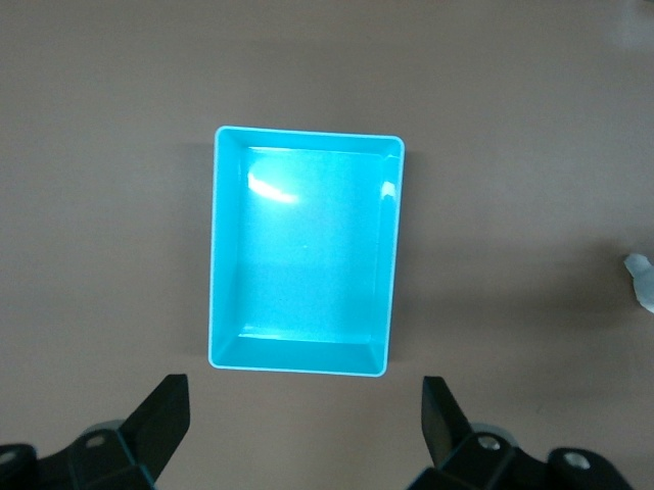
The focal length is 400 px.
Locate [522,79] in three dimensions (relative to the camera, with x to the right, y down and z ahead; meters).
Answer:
(0.292, -0.259, 0.596)

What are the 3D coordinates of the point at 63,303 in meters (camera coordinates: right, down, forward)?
(-0.418, 0.085, 0.617)

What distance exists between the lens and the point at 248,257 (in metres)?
0.618

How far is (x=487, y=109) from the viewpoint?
600 millimetres

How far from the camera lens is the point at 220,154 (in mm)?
514

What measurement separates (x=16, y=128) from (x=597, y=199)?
896 millimetres

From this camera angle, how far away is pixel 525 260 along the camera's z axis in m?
0.623

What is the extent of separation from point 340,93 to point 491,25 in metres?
0.247

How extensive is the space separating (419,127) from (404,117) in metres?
0.027

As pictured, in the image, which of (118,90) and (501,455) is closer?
(501,455)

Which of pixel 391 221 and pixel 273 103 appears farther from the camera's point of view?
pixel 273 103

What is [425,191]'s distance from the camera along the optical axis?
2.002ft

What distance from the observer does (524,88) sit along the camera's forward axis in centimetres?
59.8

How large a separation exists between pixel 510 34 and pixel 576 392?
0.577m

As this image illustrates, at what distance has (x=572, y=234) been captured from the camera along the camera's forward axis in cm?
62.1

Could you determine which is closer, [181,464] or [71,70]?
[71,70]

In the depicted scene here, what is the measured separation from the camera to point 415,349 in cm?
63.2

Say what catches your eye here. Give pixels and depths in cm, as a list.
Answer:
- container [308,134]: 50.1 cm
